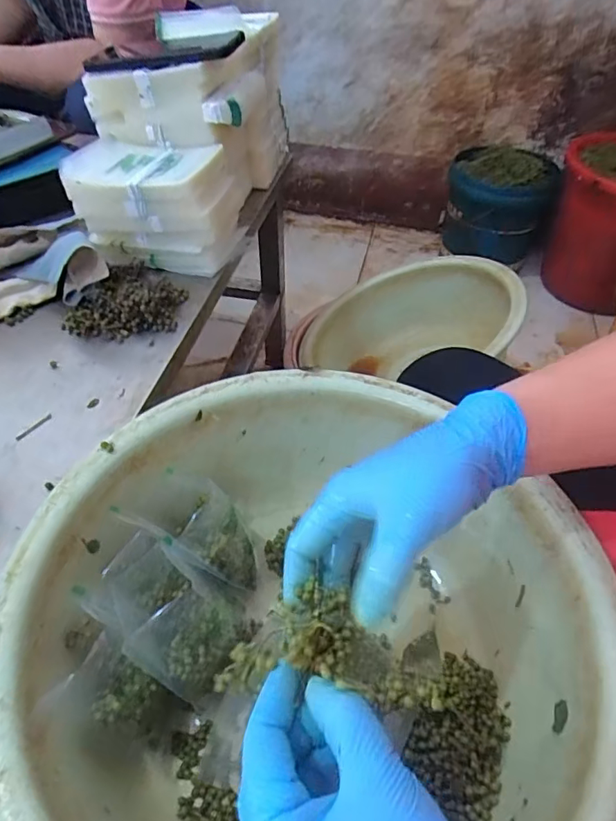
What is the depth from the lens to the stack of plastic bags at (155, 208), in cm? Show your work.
Edges: (64, 190), (250, 190)
Physical span parallel to the image plane ≈ 21.4 cm
Apparent span = 250 − 64 = 186 px
Focal length ≈ 510 px
Depth = focal length × physical span / apparent span = 510 × 21.4 / 186 = 58.7 cm
